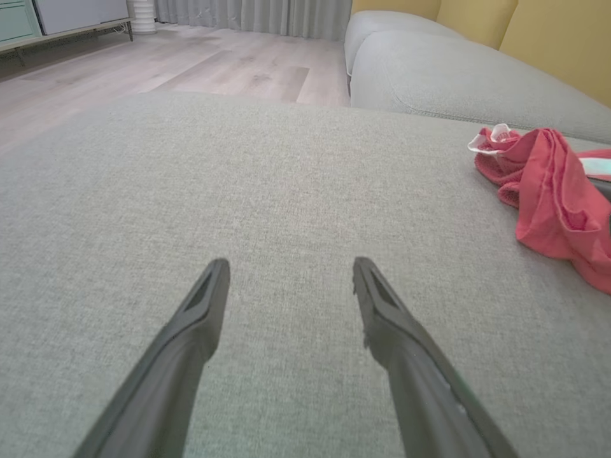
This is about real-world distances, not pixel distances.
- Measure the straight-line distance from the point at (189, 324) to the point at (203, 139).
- 10.1 in
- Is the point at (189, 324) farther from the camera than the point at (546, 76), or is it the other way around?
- the point at (546, 76)
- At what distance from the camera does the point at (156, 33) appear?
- 109.0 in
